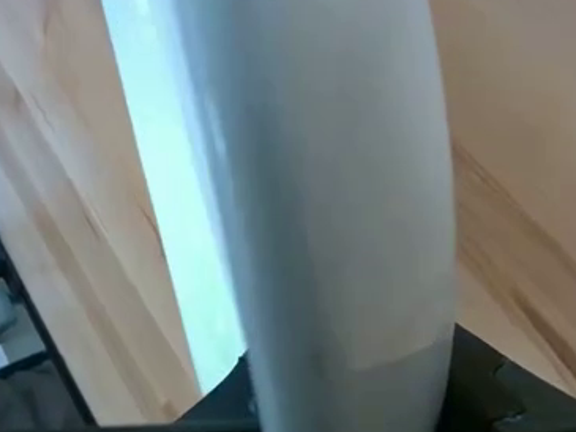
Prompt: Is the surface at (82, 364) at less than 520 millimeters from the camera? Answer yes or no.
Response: yes

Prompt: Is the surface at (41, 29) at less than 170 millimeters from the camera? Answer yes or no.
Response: no

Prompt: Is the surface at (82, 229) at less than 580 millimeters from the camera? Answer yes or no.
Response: yes

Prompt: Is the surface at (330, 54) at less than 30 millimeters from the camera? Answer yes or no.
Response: no

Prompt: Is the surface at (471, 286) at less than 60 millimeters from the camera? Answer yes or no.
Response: no

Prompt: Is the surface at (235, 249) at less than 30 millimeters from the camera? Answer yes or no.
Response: no

